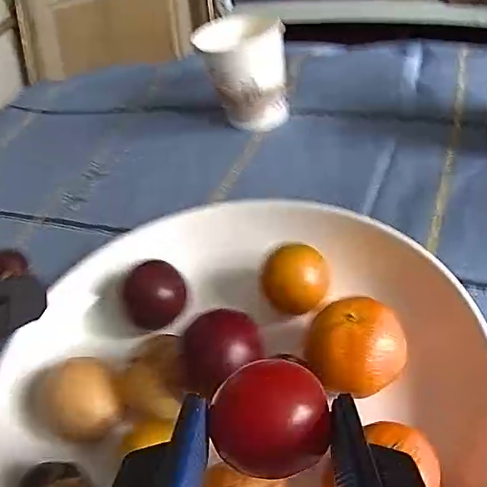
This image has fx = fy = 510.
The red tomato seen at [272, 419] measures 2.8 centimetres across.
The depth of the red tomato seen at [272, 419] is 10.9 centimetres.
